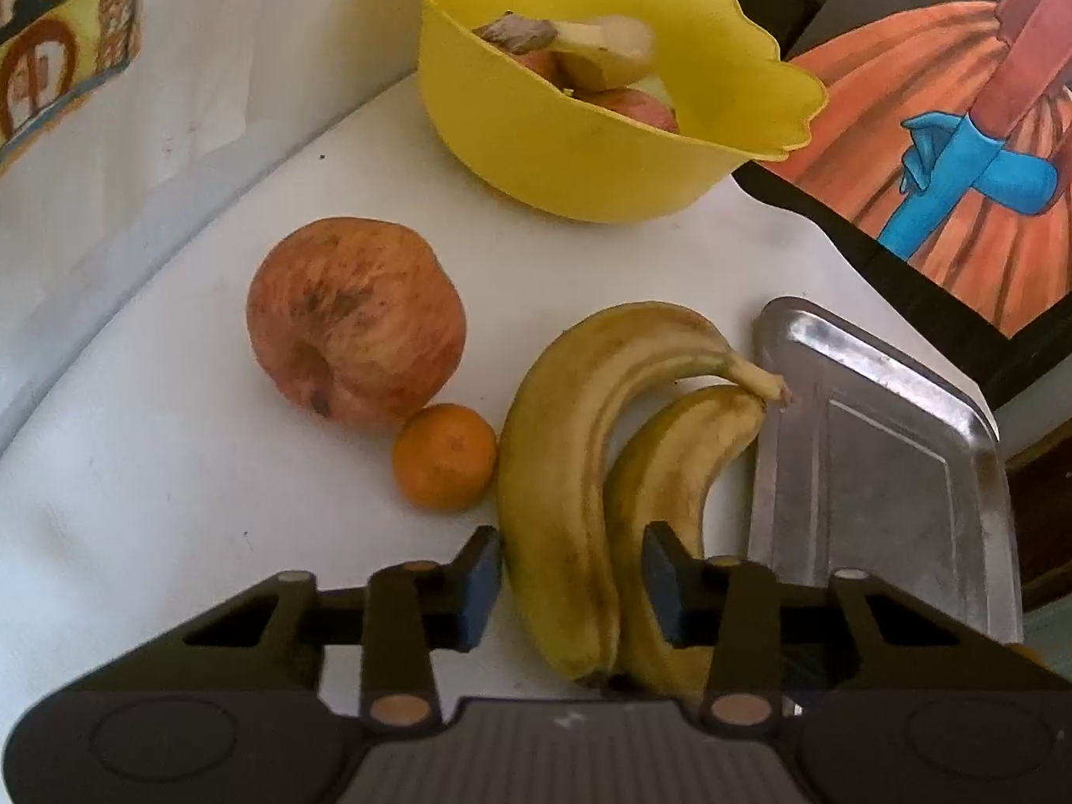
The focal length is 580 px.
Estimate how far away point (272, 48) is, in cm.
17.7
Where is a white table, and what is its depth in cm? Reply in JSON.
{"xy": [137, 523], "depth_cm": 13.5}
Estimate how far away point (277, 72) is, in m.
0.19
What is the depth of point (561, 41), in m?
0.17
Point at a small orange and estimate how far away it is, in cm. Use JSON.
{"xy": [447, 457], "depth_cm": 16.6}
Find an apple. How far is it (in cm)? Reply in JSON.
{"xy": [354, 321], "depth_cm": 13.8}
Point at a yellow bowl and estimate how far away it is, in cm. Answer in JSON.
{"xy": [607, 124], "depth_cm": 18.3}
